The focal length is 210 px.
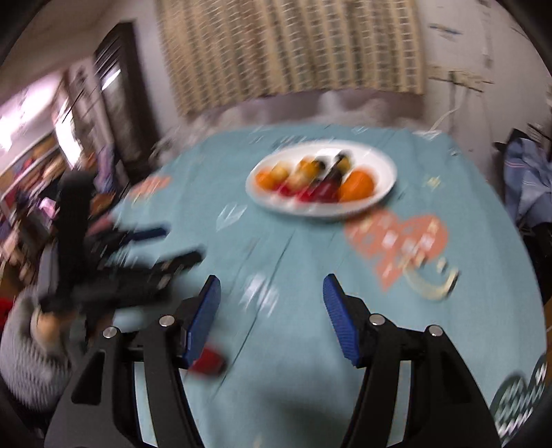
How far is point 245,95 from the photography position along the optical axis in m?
0.978

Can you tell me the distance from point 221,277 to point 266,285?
0.197ft

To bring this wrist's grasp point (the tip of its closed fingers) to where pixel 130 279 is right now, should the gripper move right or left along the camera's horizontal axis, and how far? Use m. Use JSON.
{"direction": "left", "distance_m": 0.110}

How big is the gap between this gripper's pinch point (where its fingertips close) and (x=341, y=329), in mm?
56

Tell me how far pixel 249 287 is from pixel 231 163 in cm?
37.1

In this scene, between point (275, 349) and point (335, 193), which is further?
point (335, 193)

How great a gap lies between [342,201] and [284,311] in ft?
0.560

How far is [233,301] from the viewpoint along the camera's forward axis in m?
0.222

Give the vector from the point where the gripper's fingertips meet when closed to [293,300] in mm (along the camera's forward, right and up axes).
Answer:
(80, 20, -42)

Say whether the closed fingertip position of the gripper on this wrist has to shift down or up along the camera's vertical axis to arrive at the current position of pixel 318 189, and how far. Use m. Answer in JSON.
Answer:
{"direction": "up", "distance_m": 0.088}

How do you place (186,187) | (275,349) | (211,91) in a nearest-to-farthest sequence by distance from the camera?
(275,349), (186,187), (211,91)

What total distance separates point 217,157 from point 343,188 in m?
0.416

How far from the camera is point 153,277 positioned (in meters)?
0.143

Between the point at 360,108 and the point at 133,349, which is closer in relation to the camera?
the point at 133,349

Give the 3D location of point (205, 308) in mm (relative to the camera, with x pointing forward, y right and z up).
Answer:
(86, -30, -37)

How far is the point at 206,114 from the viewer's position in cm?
125.5

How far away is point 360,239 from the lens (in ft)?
0.835

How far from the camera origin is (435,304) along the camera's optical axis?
15.6cm

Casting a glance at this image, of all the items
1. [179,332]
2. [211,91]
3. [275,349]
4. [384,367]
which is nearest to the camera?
[384,367]

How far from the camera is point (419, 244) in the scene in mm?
218

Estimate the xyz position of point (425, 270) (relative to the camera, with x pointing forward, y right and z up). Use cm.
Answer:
(19.0, 17.2, -5.1)

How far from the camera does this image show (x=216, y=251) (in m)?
0.291

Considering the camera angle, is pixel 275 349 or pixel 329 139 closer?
pixel 275 349

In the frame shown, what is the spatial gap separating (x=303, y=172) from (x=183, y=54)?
129.5 centimetres

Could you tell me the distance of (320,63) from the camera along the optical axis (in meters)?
0.813

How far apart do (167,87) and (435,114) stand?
5.711 ft

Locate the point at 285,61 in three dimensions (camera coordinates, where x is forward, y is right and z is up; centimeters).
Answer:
(76.4, 5.6, 75.4)
